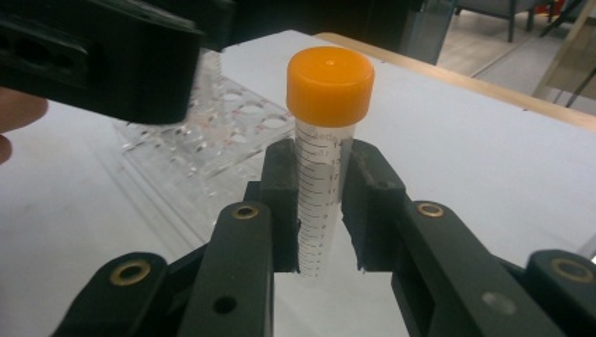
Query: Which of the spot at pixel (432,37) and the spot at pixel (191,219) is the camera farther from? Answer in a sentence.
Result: Between the spot at pixel (191,219) and the spot at pixel (432,37), the one that lies farther from the camera is the spot at pixel (432,37).
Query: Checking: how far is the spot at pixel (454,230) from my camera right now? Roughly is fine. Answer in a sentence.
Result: The photo places the spot at pixel (454,230) at a depth of 6 cm.
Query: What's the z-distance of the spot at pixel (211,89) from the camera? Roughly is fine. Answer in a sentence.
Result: The z-distance from the camera to the spot at pixel (211,89) is 23 cm.
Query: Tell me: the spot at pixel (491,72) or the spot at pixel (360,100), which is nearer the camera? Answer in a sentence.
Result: In the depth comparison of the spot at pixel (491,72) and the spot at pixel (360,100), the closer one is the spot at pixel (360,100).
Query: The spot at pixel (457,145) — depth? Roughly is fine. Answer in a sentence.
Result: In camera coordinates, the spot at pixel (457,145) has a depth of 31 cm.
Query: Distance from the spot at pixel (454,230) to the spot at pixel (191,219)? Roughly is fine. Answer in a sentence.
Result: As the crow flies, the spot at pixel (191,219) to the spot at pixel (454,230) is 19 cm.
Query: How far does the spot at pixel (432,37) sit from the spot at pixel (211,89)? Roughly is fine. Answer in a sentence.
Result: Measured point to point, the spot at pixel (211,89) and the spot at pixel (432,37) are 182 cm apart.
